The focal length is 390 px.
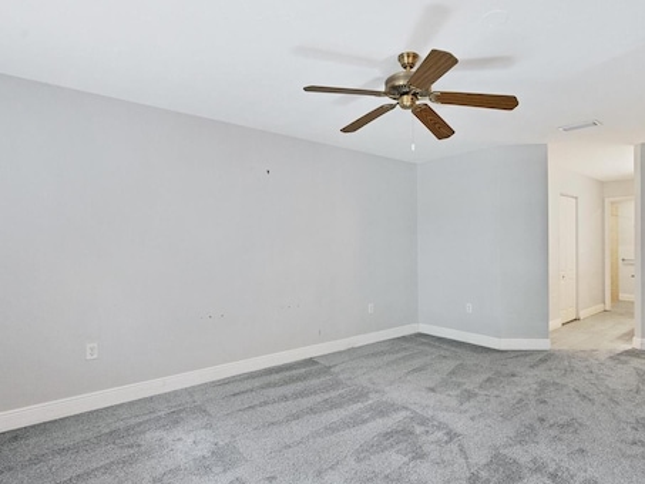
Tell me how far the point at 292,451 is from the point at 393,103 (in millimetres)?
2249

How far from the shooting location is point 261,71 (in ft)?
8.99

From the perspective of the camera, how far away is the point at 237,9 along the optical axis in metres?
2.04

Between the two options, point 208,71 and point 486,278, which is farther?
point 486,278

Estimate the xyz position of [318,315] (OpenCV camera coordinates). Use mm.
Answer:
(-17, 842, 4478)

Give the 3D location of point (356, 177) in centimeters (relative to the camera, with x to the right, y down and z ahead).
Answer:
(46, -81, 482)

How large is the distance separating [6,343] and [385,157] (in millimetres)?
4096

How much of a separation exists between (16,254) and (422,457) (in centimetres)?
305

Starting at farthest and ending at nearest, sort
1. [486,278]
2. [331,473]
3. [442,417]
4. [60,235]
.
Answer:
[486,278]
[60,235]
[442,417]
[331,473]

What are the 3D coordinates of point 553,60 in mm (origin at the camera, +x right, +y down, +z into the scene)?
(1473, -1157, 2288)

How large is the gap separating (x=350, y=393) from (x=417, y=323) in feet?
7.91

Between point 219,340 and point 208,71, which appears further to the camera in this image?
point 219,340

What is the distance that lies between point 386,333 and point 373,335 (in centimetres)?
23

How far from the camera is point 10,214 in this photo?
3.03 meters

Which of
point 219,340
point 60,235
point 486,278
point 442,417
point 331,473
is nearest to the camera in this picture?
point 331,473

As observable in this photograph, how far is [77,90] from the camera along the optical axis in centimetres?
326

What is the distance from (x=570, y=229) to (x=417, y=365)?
3667 mm

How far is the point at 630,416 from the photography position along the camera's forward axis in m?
2.45

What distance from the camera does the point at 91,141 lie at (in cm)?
330

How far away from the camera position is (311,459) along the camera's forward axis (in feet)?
7.47

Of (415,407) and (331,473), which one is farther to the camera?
(415,407)

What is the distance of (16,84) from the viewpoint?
308 centimetres

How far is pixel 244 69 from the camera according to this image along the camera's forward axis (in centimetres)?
272
